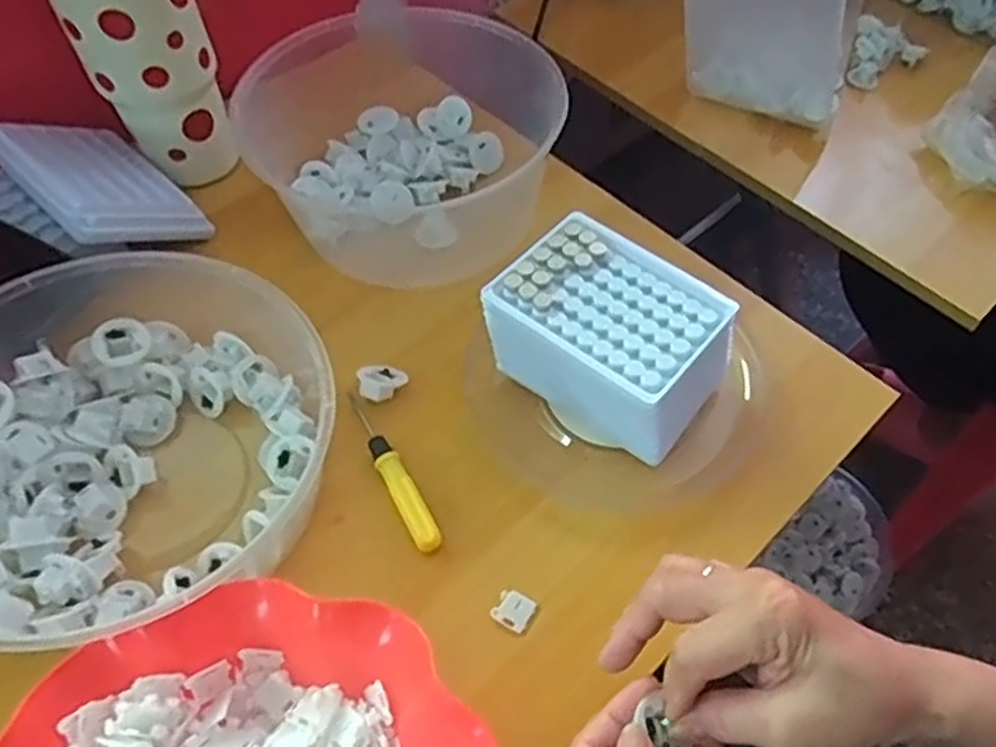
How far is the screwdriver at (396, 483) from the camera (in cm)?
48.4
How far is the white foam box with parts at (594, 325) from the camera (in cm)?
50.6
